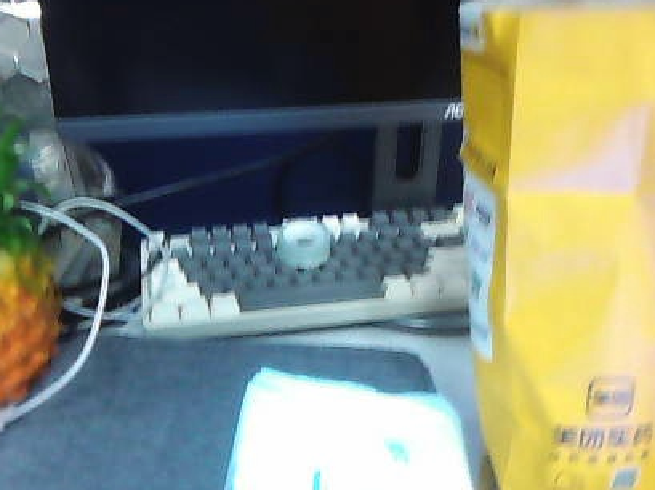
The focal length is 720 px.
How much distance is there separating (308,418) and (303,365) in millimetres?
132

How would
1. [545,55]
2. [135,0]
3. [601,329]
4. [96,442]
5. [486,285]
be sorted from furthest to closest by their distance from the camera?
[135,0]
[96,442]
[486,285]
[601,329]
[545,55]

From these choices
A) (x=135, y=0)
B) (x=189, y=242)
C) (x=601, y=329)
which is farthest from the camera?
(x=189, y=242)

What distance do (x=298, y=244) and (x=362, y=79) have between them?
152mm

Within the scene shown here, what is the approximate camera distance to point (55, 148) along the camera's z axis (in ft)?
1.833

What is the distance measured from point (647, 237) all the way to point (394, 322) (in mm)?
318

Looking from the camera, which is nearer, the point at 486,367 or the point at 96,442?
the point at 486,367

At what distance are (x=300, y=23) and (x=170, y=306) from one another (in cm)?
23.7

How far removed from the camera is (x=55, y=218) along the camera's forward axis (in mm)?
508

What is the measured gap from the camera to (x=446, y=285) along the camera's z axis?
607mm

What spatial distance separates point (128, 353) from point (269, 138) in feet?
0.852

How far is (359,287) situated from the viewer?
0.602 m

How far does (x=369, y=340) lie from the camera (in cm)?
58.8

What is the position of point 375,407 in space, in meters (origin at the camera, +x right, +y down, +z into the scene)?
(0.026, 0.089, 0.397)

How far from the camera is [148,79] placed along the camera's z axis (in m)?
0.516

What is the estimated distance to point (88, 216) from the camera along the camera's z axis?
57.9 cm

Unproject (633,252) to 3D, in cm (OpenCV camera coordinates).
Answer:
(12.2, 0.3, 30.5)

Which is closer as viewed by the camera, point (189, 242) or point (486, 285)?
point (486, 285)

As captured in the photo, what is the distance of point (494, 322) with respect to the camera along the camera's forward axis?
0.346 meters

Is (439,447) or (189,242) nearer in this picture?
(439,447)

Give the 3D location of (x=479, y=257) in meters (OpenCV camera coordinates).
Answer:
(0.073, 0.006, 0.359)

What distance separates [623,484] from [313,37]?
0.355 meters

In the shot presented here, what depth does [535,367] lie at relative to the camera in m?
0.330
